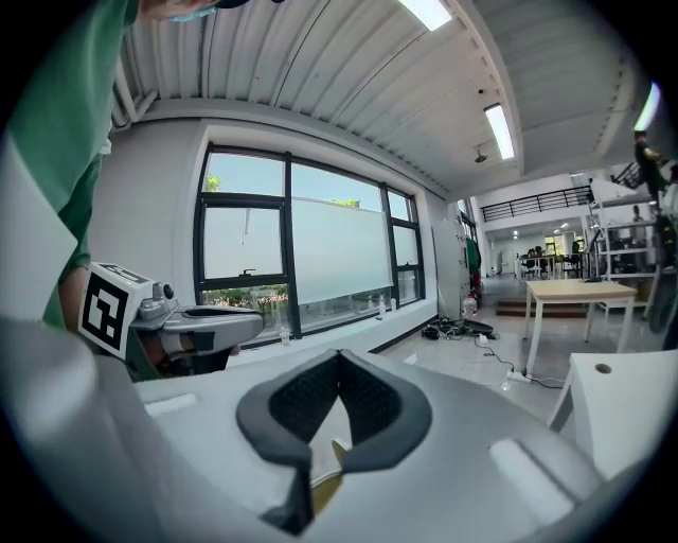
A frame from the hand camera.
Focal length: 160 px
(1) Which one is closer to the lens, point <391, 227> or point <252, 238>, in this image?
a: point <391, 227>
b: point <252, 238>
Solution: b
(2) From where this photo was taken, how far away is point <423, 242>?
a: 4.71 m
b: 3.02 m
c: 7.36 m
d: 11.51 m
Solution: b
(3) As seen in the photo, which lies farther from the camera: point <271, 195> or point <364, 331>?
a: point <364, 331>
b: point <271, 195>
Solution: a
